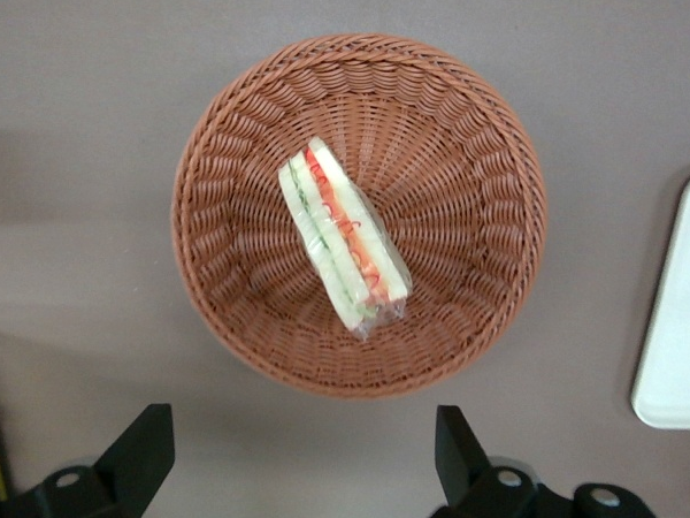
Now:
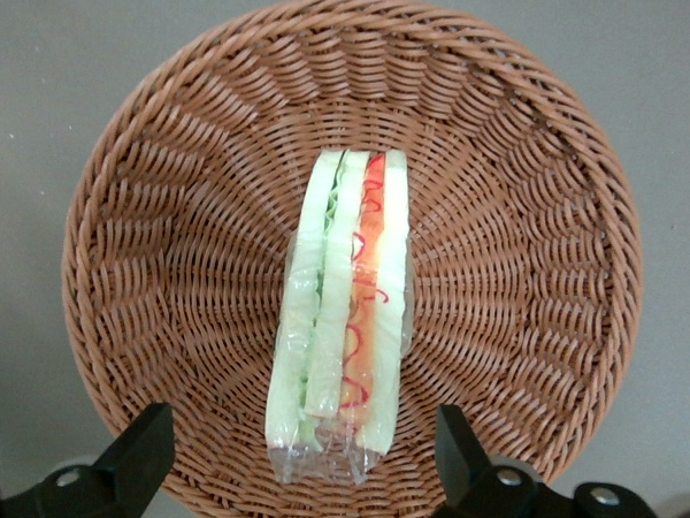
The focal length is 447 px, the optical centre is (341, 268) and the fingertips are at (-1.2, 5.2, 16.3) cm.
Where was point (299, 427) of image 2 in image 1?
[358, 312]
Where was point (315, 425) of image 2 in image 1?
[364, 306]
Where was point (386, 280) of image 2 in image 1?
[353, 214]
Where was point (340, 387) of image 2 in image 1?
[365, 282]
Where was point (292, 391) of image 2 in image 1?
[344, 300]
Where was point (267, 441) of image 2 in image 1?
[348, 328]
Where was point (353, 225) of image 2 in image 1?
[319, 199]
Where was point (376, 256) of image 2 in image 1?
[340, 206]
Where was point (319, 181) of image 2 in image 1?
[286, 189]
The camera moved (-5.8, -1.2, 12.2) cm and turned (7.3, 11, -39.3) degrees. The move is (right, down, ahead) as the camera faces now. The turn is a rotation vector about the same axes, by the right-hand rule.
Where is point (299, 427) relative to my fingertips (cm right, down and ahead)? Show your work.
In image 1: (358, 312)
Lens distortion: small
Corrected for the turn = (358, 312) rotated by (-7.3, -11, 39.3) degrees = (225, 339)
Shift in y = 339 - 427 = -88 px
Pixels from centre = 339 - 268 = 71 px
Depth = (focal length * move down - pixels from centre * move ahead) / shift = (447 * (-1.2) - 71 * 12.2) / (-88) = (-536.4 - 866.2) / (-88) = -1402.6 / (-88) = 15.9 cm
Right of the camera = (x - centre x) * depth / focal length = (299 - 341) * 15.9 / 447 = -1.5 cm
Down from the camera = (y - centre y) * depth / focal length = (427 - 268) * 15.9 / 447 = 5.7 cm
Offset = (right, down, depth) - fingertips = (-1.5, 5.7, 15.9) - (-1.2, 5.2, 16.3) = (-0.3, 0.5, -0.4) cm
Would closing now pinch that exact spot? yes
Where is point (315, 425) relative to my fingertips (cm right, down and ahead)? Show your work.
In image 1: (364, 306)
Lens distortion: small
Corrected for the turn = (364, 306) rotated by (-7.3, -11, 39.3) degrees = (234, 338)
Shift in y = 338 - 425 = -87 px
Pixels from centre = 338 - 268 = 70 px
Depth = (focal length * move down - pixels from centre * move ahead) / shift = (447 * (-1.2) - 70 * 12.2) / (-87) = (-536.4 - 854) / (-87) = -1390.4 / (-87) = 16.0 cm
Right of the camera = (x - centre x) * depth / focal length = (315 - 341) * 16.0 / 447 = -0.9 cm
Down from the camera = (y - centre y) * depth / focal length = (425 - 268) * 16.0 / 447 = 5.6 cm
Offset = (right, down, depth) - fingertips = (-0.9, 5.6, 16.0) - (-1.2, 5.2, 16.3) = (0.3, 0.4, -0.3) cm
Would closing now pinch that exact spot? yes
